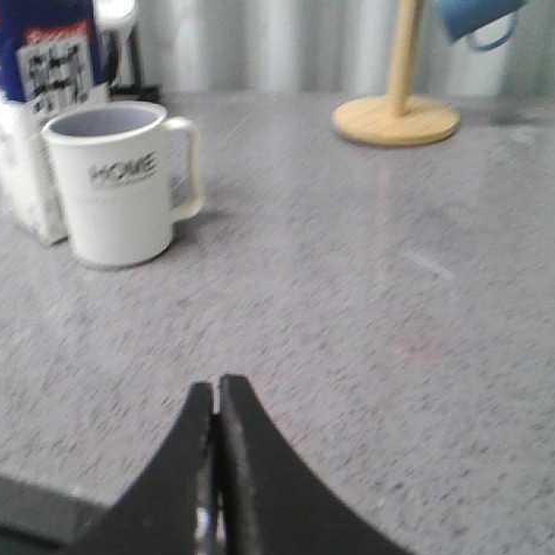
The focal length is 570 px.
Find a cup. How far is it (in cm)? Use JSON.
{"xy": [106, 148], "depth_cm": 36.4}
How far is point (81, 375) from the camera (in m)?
0.324
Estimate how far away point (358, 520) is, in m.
0.067
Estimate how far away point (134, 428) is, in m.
0.288
